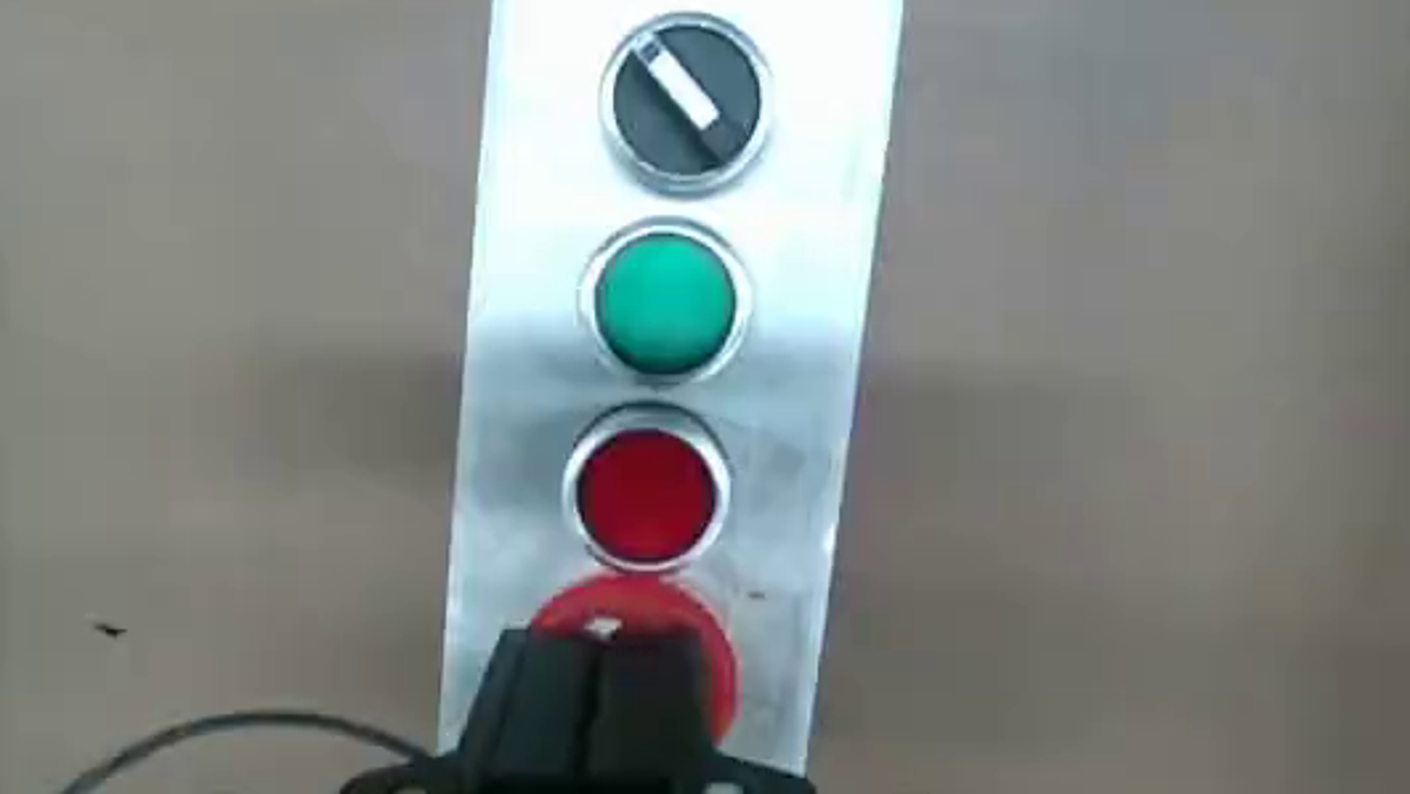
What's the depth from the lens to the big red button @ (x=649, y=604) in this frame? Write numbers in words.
one hundred seventy-five millimetres
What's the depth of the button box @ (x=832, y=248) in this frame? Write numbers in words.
one hundred eighty-one millimetres
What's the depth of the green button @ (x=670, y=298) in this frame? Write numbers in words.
one hundred seventy-three millimetres
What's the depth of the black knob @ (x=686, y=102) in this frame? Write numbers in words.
one hundred sixty millimetres
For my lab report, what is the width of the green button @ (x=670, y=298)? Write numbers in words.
twenty-three millimetres
